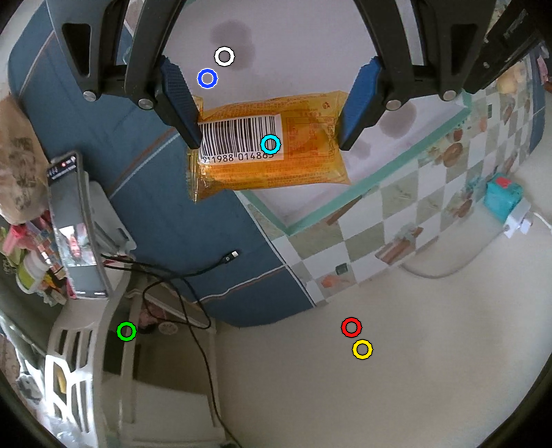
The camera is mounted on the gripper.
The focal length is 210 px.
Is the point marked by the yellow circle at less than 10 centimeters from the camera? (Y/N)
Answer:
N.
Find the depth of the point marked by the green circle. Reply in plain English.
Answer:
Around 23.3 centimeters.
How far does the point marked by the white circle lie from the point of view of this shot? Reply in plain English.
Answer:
Somewhere near 13.9 centimeters.
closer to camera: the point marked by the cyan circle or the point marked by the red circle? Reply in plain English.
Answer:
The point marked by the cyan circle is nearer.
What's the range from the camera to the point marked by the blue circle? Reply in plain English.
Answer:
Roughly 14.8 centimeters.
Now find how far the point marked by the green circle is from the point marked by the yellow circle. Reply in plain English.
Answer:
Estimated: 40.4 centimeters.
